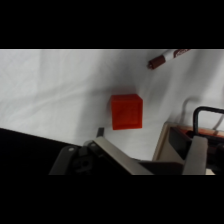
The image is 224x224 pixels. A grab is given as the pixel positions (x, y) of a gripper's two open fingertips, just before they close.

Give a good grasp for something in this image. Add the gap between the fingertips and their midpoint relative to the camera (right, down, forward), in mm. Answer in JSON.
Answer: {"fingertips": [[106, 111], [144, 108]], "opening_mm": 78, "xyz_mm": [26, -6, 246]}

